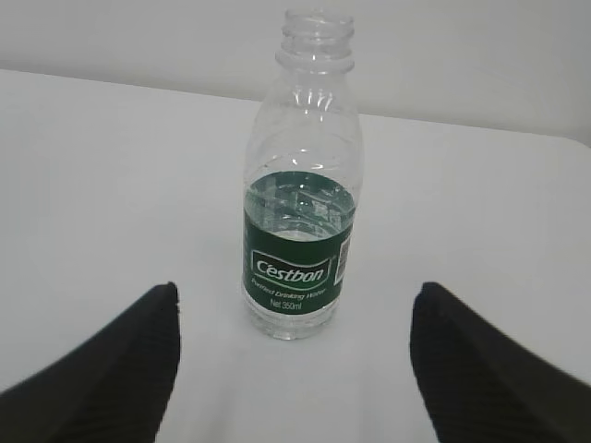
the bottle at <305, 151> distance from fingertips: 9.9 centimeters
